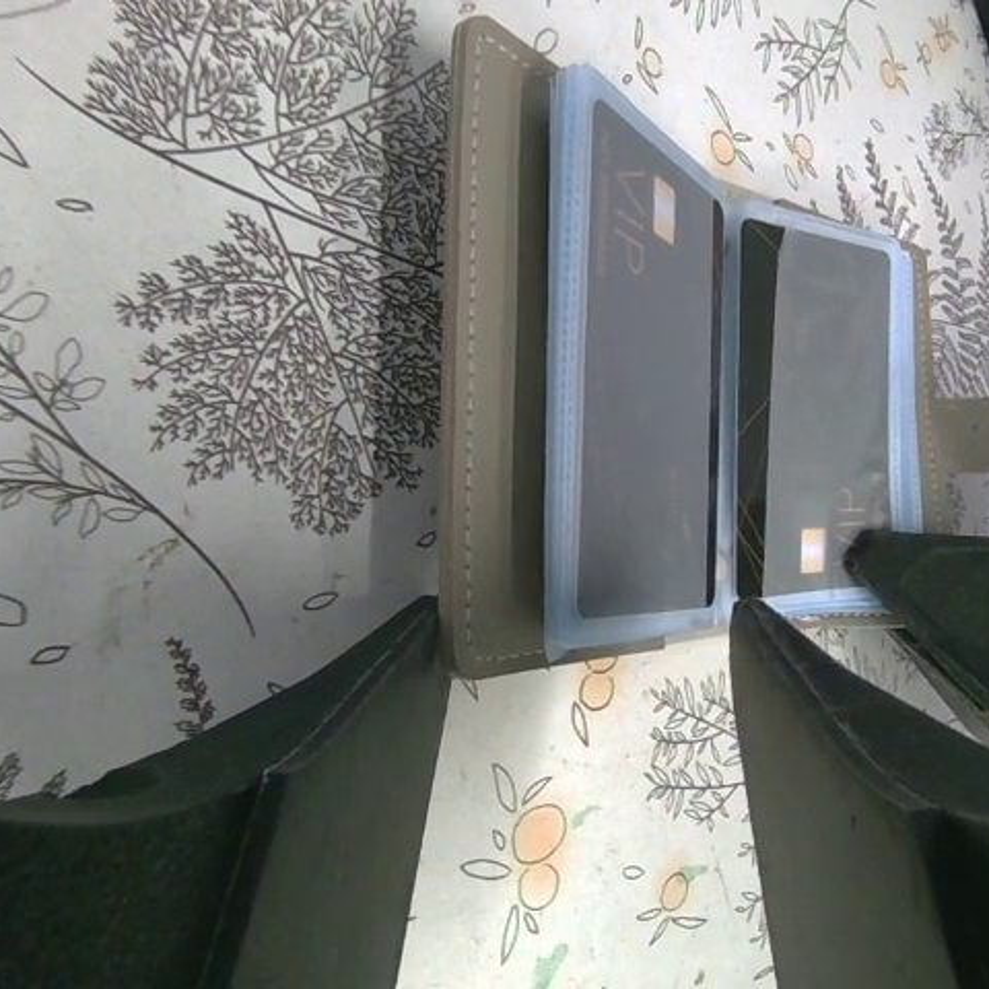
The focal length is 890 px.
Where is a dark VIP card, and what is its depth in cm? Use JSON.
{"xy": [654, 293], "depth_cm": 16.5}
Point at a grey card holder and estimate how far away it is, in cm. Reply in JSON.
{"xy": [495, 242], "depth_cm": 14.3}
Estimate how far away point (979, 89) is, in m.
0.299
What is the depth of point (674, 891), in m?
0.191
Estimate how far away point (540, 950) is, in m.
0.167
